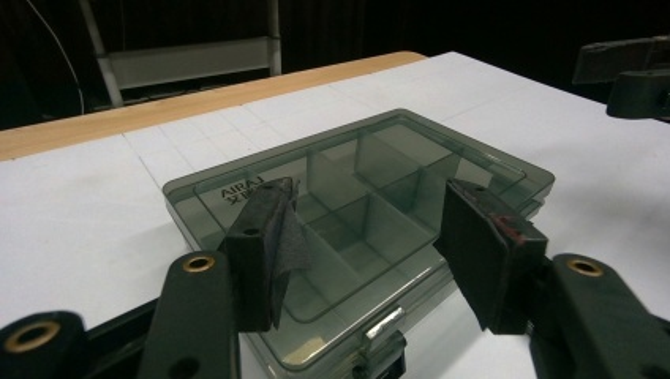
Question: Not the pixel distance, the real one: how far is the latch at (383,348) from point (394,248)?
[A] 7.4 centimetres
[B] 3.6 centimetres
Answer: [A] 7.4 centimetres

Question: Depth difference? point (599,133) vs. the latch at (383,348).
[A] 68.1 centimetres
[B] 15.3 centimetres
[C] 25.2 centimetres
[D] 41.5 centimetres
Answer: [C] 25.2 centimetres

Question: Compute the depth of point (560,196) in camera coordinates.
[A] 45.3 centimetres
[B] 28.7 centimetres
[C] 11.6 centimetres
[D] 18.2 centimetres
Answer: [B] 28.7 centimetres

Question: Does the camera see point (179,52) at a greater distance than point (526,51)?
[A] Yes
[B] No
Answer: [A] Yes

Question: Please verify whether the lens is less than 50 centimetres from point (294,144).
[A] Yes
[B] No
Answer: [A] Yes

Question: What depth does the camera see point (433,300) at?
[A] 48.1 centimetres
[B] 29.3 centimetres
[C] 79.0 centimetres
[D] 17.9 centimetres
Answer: [D] 17.9 centimetres

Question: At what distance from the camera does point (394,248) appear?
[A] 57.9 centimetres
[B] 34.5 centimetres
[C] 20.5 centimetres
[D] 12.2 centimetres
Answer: [C] 20.5 centimetres

